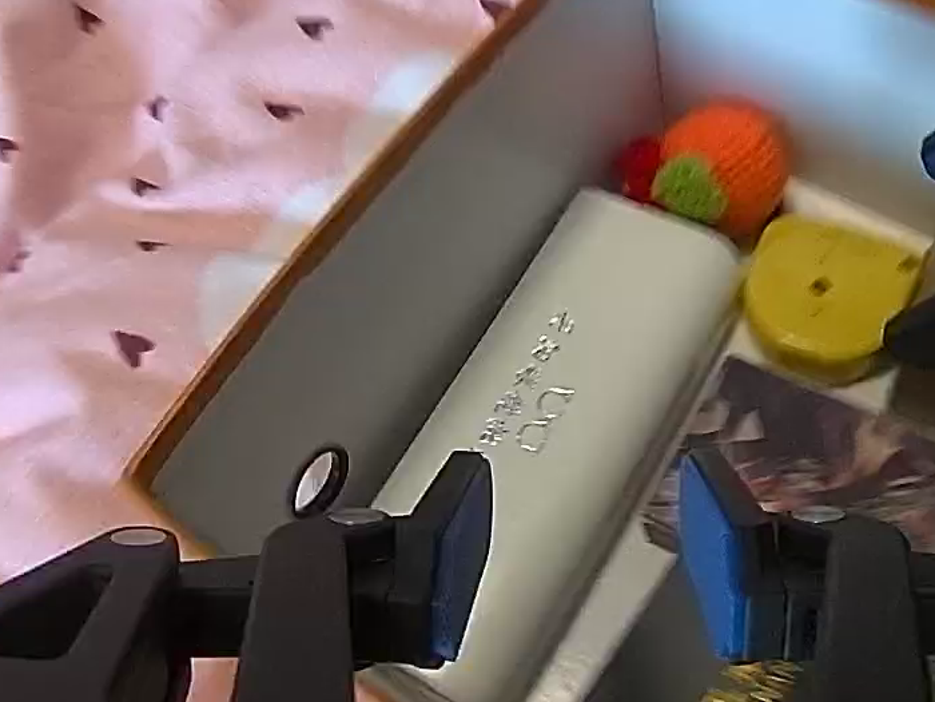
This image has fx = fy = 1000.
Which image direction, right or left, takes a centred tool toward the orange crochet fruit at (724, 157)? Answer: Right.
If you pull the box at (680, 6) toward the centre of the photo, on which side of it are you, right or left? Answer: Left.
